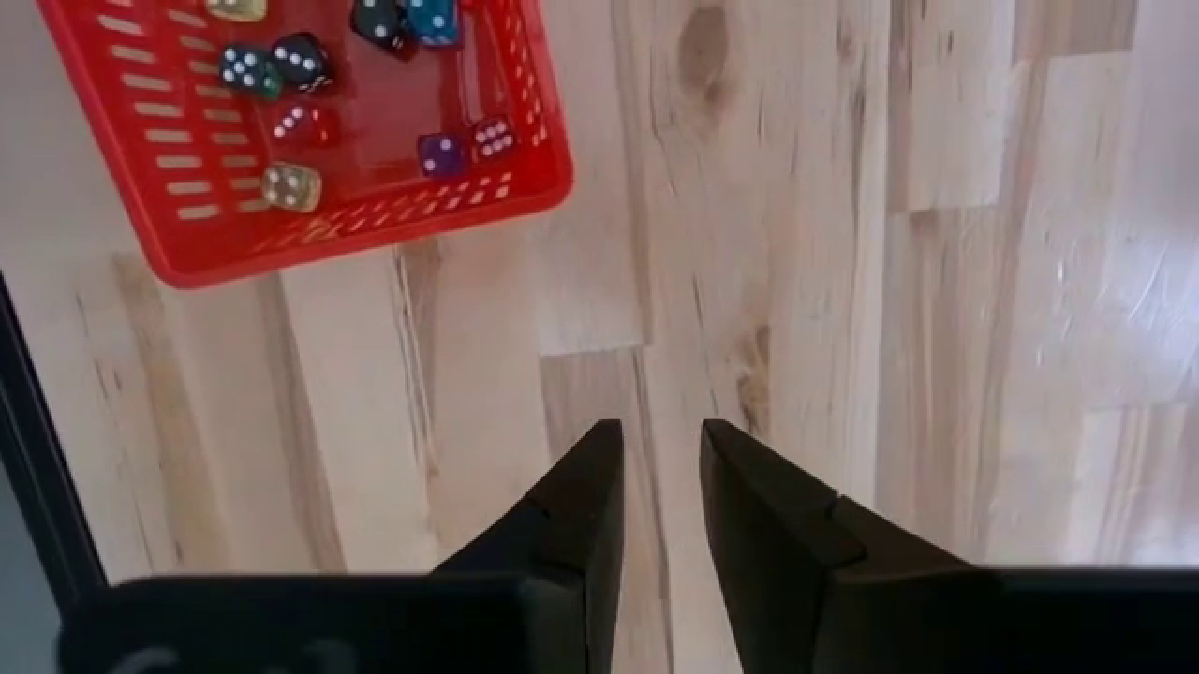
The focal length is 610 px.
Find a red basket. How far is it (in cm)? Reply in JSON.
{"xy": [184, 139], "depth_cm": 17.2}
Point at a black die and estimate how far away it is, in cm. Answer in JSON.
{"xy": [296, 53], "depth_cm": 18.7}
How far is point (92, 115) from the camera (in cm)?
14.8
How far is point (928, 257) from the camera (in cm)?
23.0
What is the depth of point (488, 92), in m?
0.203
